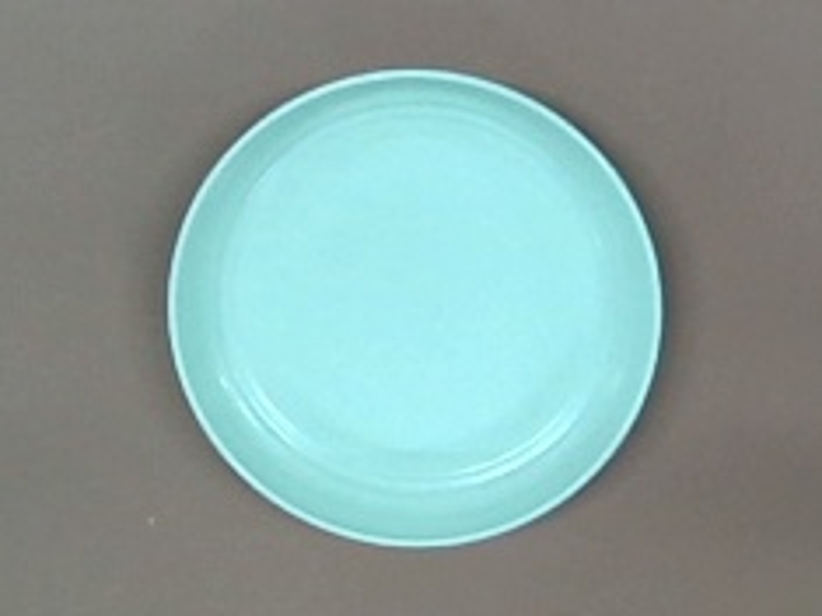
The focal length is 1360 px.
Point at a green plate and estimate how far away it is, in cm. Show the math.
Pixel: (417, 302)
Edge pixels: (166, 309), (662, 309)
Apparent size = 662 − 166 = 496 px
Physical size ≈ 20.0 cm
Depth = focal length × physical size ÷ apparent size = 1360 × 20.0 ÷ 496 = 54.8 cm
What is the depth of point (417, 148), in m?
0.55
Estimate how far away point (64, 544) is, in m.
0.59
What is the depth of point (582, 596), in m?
0.60
